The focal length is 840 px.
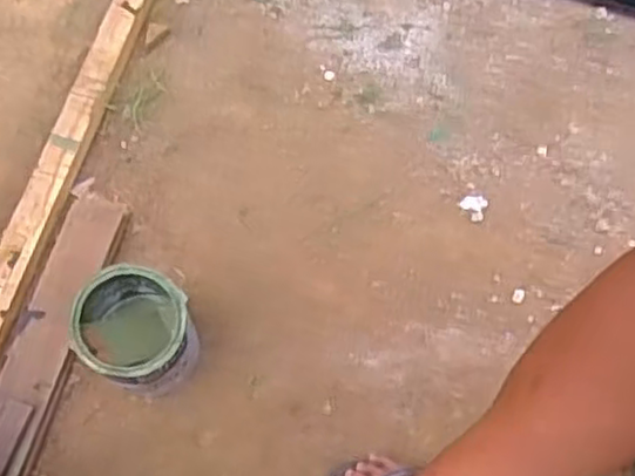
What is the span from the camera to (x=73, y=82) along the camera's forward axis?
5.008 ft

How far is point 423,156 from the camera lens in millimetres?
1478

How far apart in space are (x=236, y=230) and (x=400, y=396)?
0.397m

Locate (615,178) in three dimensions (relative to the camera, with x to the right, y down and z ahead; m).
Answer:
(0.506, -0.100, 1.463)

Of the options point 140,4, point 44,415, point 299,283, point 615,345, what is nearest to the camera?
point 615,345

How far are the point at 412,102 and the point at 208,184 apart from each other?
39.2 centimetres

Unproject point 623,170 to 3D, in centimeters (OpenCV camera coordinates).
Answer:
(52.1, -11.4, 146.6)

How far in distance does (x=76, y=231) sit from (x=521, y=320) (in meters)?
0.757

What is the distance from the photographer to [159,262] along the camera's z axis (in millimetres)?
1424

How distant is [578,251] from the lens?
4.623ft

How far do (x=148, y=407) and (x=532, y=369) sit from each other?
0.943 metres

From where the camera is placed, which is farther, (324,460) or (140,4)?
(140,4)

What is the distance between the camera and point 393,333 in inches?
53.95

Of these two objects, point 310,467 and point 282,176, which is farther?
point 282,176

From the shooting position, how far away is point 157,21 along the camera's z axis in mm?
1580

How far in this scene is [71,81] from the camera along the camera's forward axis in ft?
5.122

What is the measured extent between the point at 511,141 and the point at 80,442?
0.887 m

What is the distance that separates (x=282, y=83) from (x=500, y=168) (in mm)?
421

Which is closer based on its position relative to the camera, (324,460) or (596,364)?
(596,364)

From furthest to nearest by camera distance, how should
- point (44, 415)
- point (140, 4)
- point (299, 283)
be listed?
point (140, 4)
point (299, 283)
point (44, 415)

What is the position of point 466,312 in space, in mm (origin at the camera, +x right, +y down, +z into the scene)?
(243, 122, 1382)

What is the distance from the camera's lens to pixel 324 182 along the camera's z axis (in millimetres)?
1472

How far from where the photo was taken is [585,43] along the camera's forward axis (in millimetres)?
1569
